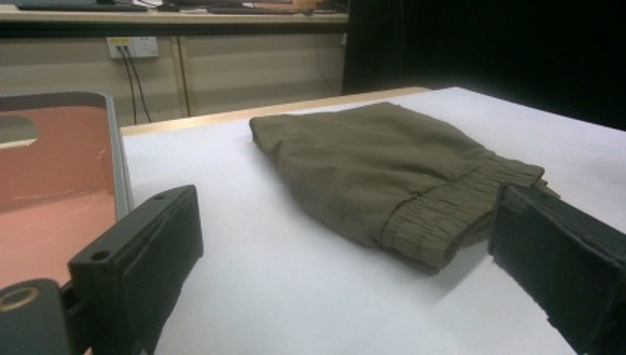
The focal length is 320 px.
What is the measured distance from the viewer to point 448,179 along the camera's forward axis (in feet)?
0.92

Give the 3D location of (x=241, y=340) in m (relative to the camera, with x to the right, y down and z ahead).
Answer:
(-0.038, 0.087, 0.169)

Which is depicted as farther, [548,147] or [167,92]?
[167,92]

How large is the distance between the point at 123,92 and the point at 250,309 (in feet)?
4.51

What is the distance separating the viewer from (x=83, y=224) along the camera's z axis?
0.24 m

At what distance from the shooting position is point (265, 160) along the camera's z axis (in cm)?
35.6

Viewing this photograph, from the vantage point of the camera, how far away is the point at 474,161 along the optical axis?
316 mm

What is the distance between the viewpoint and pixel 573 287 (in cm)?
6.6

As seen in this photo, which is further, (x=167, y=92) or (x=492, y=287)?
(x=167, y=92)

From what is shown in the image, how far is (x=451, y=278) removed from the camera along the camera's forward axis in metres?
0.22

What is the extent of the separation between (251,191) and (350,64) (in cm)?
136.1

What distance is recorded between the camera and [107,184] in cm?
26.6

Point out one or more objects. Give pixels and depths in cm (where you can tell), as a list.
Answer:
- wall socket (133, 46): 123.0 cm
- garment (377, 167)

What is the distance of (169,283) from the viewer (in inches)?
3.13

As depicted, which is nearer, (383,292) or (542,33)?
(383,292)

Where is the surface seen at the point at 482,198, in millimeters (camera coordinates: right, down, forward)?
(137, 18, 257)

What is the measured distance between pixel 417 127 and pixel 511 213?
0.29 m

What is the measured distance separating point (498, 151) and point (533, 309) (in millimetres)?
260
